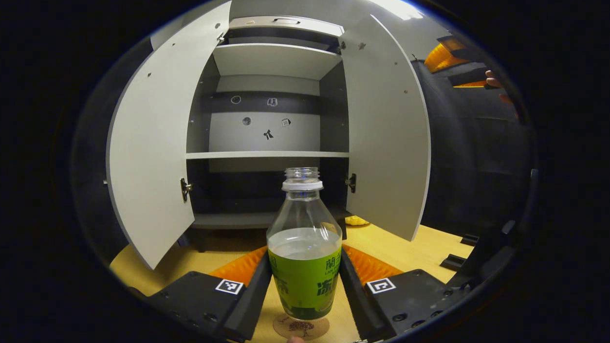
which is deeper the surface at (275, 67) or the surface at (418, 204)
the surface at (275, 67)
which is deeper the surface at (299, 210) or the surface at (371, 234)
the surface at (371, 234)
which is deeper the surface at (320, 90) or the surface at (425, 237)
the surface at (320, 90)
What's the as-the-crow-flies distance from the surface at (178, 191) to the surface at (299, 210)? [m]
0.320 m
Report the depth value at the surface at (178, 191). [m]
0.265 m
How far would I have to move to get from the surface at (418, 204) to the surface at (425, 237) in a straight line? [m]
0.380 m
